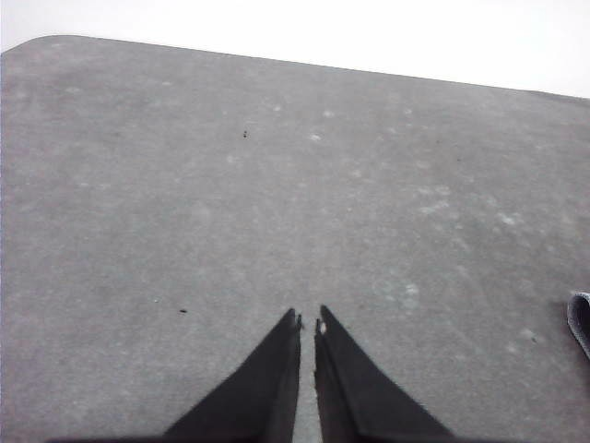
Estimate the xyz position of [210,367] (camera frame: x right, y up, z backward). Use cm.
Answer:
(-5.2, -8.0, -22.9)

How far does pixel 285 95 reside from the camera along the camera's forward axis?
1.880 feet

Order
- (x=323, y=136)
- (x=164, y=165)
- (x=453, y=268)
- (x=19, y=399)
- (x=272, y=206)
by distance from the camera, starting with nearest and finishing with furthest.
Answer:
(x=19, y=399) → (x=453, y=268) → (x=272, y=206) → (x=164, y=165) → (x=323, y=136)

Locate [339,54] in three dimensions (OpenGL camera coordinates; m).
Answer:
(0.053, 0.268, -0.679)

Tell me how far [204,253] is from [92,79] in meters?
0.36

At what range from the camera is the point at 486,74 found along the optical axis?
0.69m

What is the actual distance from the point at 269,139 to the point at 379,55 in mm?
323

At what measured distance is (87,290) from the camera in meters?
0.26

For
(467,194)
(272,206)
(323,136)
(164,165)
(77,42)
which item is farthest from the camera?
(77,42)

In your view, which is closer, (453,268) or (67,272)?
(67,272)

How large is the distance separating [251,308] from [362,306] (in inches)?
2.90

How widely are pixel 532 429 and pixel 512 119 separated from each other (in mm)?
490

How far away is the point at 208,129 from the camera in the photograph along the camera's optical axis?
461 millimetres

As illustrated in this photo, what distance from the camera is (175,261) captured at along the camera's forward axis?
0.29 metres

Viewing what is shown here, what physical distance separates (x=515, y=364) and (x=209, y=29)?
2.047 ft

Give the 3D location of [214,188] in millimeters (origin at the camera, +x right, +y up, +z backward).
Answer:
(-82, 28, -370)

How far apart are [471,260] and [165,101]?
0.39m

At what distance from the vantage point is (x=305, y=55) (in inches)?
26.80

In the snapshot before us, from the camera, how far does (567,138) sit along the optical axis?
0.57 m

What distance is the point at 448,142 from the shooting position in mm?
510

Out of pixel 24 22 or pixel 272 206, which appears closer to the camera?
pixel 272 206

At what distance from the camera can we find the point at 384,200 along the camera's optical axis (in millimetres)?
388
